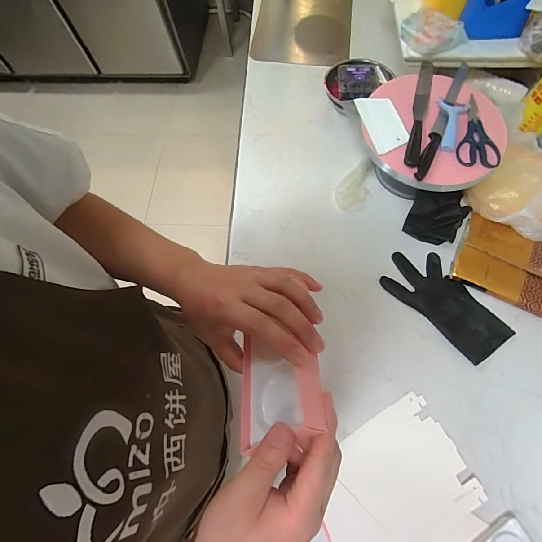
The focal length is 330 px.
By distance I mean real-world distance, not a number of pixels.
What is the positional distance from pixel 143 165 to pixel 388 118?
1.698 metres

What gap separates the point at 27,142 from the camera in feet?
0.939

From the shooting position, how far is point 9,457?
0.654 feet

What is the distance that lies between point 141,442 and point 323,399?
0.154 metres

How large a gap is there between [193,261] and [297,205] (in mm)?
424

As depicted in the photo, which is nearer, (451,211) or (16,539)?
(16,539)

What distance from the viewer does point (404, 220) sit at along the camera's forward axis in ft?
2.304

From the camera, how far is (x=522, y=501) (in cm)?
50.8

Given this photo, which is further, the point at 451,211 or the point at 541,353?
the point at 451,211

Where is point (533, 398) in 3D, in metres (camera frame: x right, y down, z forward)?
(0.473, 0.227, 0.553)

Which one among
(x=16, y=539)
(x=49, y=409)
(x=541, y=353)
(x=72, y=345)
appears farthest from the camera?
(x=541, y=353)

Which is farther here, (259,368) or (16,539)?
(259,368)

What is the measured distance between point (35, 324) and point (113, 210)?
0.639 feet

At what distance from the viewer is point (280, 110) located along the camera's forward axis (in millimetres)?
845

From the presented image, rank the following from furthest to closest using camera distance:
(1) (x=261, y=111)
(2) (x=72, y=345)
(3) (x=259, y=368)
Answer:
1. (1) (x=261, y=111)
2. (3) (x=259, y=368)
3. (2) (x=72, y=345)

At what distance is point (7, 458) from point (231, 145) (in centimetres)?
194.6

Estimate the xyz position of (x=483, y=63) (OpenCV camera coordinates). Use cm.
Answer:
(51.6, -50.3, 71.8)

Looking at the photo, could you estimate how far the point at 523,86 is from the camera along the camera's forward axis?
77.1cm

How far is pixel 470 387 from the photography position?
0.571 meters

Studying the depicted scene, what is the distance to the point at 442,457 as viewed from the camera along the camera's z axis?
54.2 cm

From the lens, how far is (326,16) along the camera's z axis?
0.994m

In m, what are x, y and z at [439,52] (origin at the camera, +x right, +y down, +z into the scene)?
(0.385, -0.498, 0.682)

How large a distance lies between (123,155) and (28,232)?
6.473ft
